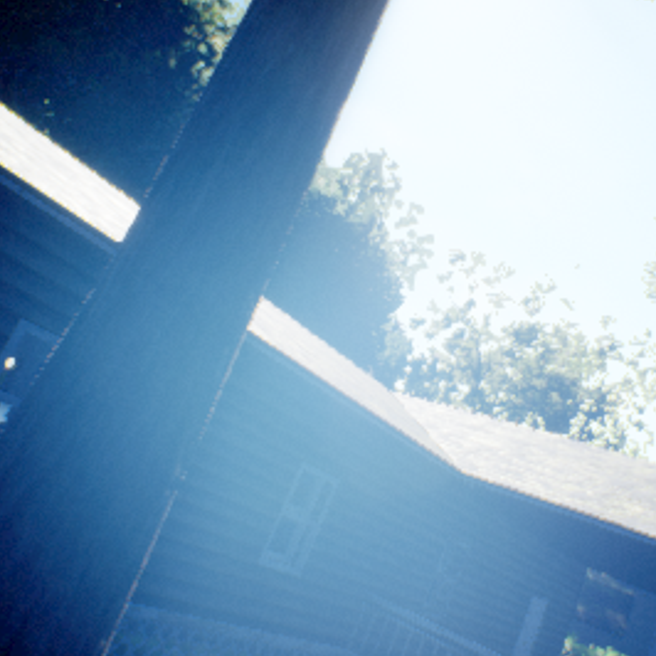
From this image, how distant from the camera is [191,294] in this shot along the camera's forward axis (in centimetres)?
311

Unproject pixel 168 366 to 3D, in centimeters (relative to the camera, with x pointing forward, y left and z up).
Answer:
(304, 58, -14)

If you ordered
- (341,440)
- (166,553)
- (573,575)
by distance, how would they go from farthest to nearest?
(573,575), (341,440), (166,553)

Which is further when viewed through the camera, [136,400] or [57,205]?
[57,205]

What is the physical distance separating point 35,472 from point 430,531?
13093 millimetres

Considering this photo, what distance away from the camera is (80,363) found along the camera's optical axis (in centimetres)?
302

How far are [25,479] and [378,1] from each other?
102 inches

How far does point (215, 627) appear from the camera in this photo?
1124 cm

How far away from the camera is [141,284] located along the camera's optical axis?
10.1ft

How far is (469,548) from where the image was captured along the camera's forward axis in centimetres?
1640

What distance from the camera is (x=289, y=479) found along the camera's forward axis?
12.0 meters

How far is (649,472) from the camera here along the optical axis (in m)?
15.7

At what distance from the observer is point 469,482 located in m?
13.0

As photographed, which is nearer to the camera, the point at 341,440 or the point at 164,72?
the point at 341,440

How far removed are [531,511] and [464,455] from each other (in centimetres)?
169

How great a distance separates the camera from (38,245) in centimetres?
852

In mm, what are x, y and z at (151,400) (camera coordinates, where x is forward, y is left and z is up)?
(3005, 635, -264)

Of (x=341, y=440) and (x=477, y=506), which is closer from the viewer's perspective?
(x=341, y=440)

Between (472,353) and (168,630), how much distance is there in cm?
5516

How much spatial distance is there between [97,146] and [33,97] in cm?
1240

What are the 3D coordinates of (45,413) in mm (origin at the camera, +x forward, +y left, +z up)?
(2981, 1003, -302)

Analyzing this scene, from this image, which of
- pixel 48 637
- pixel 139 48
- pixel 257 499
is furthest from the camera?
pixel 139 48

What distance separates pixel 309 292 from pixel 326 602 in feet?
137
